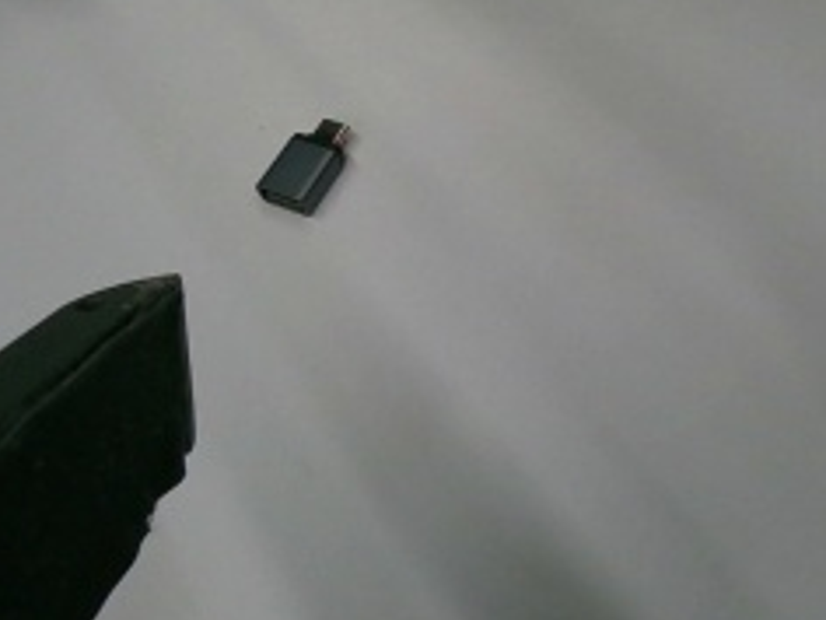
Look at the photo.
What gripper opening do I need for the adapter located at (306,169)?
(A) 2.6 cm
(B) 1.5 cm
B
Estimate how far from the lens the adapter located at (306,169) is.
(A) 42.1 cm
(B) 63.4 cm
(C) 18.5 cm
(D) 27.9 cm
C
